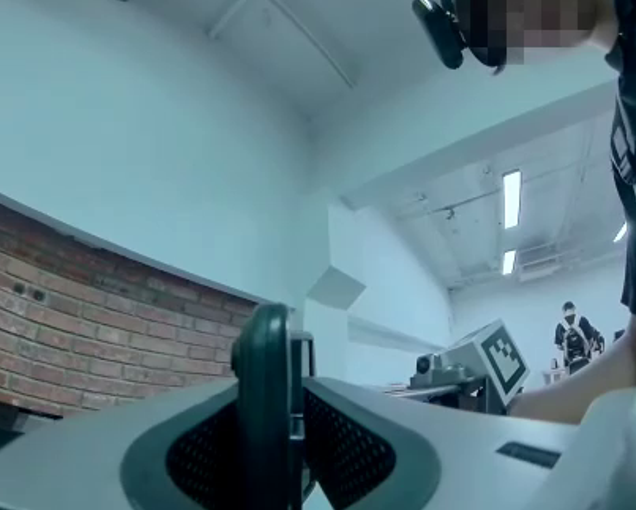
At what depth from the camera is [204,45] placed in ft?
3.791

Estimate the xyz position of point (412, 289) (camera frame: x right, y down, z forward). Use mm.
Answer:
(1269, 458, 3116)

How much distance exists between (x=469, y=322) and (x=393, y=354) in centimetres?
407.7

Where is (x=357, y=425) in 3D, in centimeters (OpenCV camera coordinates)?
(1.4, 5.5, 6.8)

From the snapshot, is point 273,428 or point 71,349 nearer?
point 273,428

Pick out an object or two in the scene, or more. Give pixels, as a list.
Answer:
- calculator (262, 488)

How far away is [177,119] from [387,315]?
84.61 inches

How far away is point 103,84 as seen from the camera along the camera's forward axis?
0.600 meters

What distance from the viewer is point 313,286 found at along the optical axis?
1.196 metres

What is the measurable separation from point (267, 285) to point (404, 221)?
2.859 metres

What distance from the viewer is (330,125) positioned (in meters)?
1.796

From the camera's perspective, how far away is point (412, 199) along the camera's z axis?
3015 mm

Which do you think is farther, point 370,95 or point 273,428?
point 370,95

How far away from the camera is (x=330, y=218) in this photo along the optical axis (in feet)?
4.290

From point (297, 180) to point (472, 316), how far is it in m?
5.854

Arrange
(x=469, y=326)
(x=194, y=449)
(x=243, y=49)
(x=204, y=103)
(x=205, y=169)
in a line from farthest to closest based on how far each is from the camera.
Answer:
(x=469, y=326), (x=243, y=49), (x=204, y=103), (x=205, y=169), (x=194, y=449)

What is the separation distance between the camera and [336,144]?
65.81 inches

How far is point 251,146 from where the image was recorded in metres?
1.271
